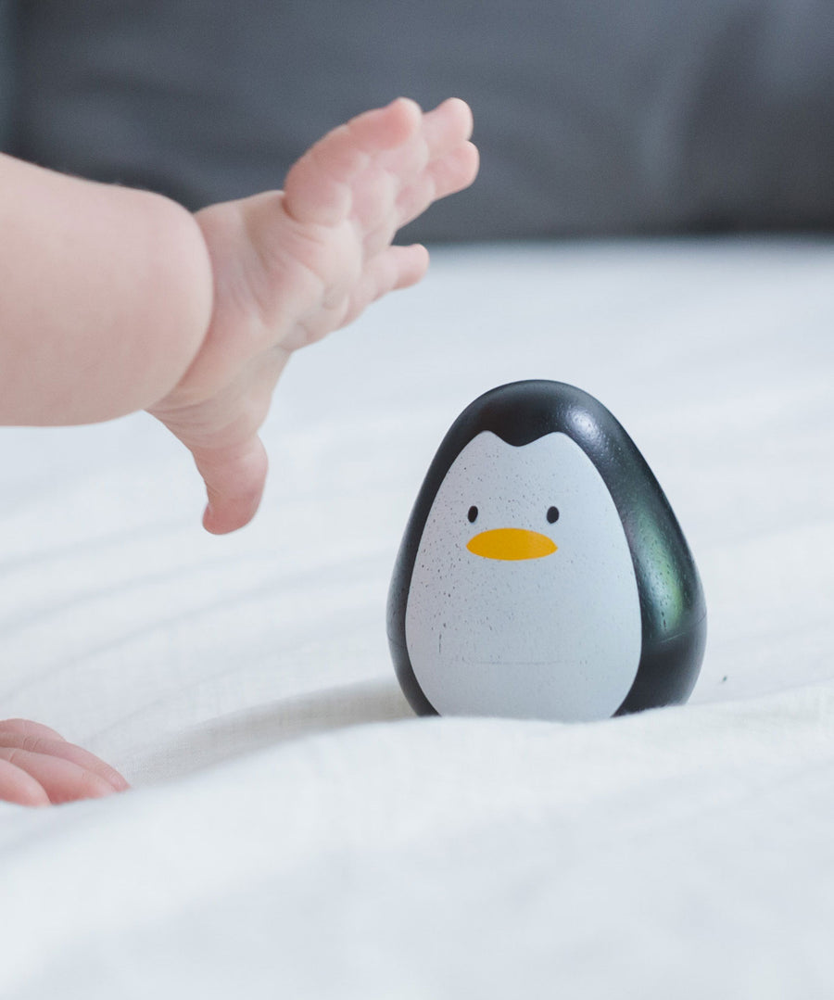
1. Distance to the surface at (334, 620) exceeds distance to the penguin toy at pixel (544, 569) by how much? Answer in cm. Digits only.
12.2
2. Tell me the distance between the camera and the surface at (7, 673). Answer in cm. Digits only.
58.5
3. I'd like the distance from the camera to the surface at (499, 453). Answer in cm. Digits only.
50.6
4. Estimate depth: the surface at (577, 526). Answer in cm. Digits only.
49.8
